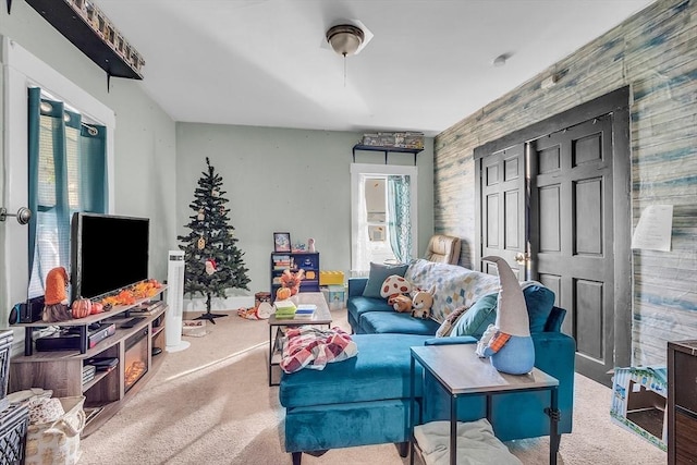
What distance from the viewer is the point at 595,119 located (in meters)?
2.68

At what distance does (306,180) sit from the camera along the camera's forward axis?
17.3 ft

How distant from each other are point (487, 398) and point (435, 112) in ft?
11.8

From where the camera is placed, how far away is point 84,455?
5.96ft

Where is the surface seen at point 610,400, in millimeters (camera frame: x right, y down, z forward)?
(1797, 1151, 2369)

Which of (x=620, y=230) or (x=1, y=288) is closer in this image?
(x=1, y=288)

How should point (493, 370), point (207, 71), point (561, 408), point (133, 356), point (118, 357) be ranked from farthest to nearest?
point (207, 71) → point (133, 356) → point (118, 357) → point (561, 408) → point (493, 370)

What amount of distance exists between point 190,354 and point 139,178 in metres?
1.93

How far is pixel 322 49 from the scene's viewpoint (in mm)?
2846

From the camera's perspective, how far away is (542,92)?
3.23m

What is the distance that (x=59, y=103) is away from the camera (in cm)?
223

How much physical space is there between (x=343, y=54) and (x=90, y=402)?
10.1 feet

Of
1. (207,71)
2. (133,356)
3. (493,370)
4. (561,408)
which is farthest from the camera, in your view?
(207,71)

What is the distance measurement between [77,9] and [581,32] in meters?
3.40

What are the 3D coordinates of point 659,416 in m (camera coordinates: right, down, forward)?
(1.79, 1.06, 1.99)

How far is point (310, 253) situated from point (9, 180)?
3316mm

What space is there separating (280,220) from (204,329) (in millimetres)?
1919

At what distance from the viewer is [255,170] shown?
510 cm

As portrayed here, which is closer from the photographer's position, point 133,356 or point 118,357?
point 118,357

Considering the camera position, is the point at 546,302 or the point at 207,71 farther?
the point at 207,71

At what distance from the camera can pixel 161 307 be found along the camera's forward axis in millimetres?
3051

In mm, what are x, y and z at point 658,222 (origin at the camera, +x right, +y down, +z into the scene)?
(1960, -62, 2184)

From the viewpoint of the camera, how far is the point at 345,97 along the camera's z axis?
3.91m
